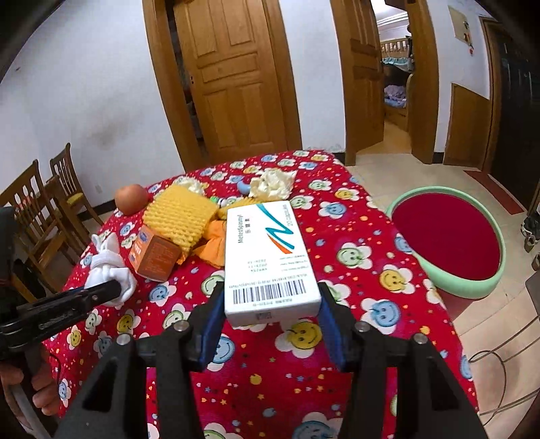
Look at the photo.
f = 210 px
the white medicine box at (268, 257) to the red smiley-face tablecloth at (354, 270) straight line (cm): 11.7
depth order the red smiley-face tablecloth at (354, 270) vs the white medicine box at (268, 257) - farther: red smiley-face tablecloth
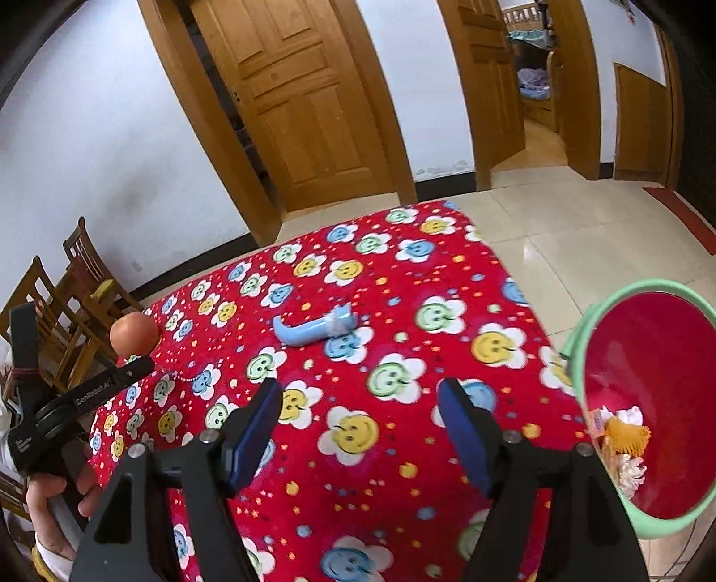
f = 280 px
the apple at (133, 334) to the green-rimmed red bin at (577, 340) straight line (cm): 49.3
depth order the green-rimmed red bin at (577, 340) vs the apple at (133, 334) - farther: apple
